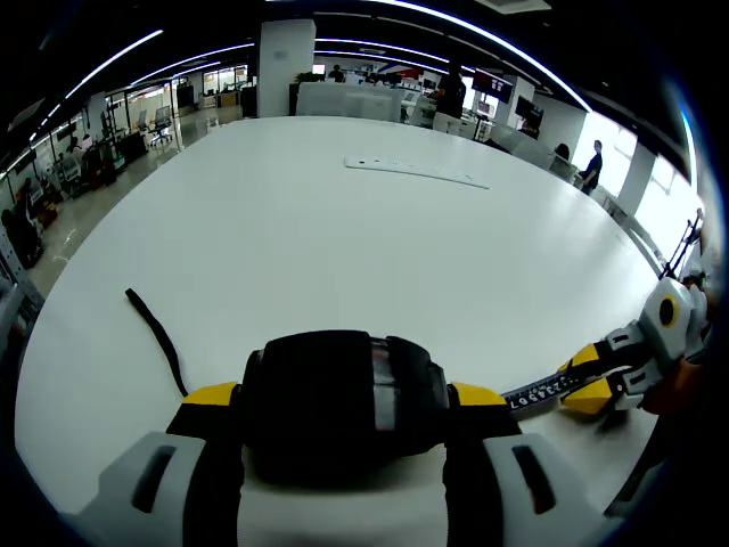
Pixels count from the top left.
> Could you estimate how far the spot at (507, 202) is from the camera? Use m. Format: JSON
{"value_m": 0.392}
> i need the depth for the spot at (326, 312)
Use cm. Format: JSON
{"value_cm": 17.7}
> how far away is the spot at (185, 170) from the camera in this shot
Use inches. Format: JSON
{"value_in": 14.1}
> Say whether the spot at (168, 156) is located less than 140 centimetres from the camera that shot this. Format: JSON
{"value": false}
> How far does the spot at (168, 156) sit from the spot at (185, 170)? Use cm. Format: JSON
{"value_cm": 392.8}
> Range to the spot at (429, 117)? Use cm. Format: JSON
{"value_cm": 249.0}
